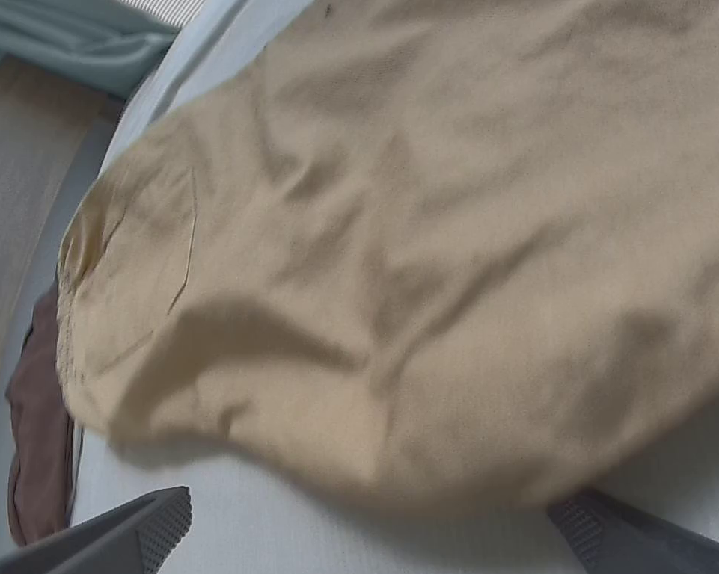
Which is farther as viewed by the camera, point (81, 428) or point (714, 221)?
point (81, 428)

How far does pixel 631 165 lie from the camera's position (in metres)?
0.08

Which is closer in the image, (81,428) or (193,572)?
(193,572)

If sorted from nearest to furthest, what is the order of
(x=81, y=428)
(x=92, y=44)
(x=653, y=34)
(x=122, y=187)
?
(x=653, y=34), (x=122, y=187), (x=81, y=428), (x=92, y=44)

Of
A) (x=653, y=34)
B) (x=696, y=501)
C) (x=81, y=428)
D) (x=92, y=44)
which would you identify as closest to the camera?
(x=696, y=501)

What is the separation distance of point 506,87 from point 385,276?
0.07 meters

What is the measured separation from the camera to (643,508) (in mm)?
60

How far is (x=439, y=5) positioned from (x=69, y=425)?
485 millimetres

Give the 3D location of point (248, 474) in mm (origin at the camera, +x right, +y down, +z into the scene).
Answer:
(-46, 77, 146)

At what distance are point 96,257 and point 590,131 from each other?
0.36 meters

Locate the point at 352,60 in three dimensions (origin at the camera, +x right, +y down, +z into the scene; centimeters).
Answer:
(-0.3, -10.6, 16.7)

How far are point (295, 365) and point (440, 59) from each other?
0.420 feet

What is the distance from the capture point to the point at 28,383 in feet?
1.31

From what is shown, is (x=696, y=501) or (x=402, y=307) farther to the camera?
(x=402, y=307)

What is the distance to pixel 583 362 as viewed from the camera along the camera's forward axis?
6.3 centimetres

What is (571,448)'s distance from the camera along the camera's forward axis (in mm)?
62

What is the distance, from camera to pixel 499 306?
0.274ft

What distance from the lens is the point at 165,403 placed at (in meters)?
0.17

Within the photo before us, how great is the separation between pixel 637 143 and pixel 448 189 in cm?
5.4

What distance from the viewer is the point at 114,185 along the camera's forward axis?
0.897 ft

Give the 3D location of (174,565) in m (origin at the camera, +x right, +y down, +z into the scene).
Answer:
(-0.099, 0.146, 0.165)

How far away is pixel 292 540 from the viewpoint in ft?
0.39

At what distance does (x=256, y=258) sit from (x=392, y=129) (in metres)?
0.07
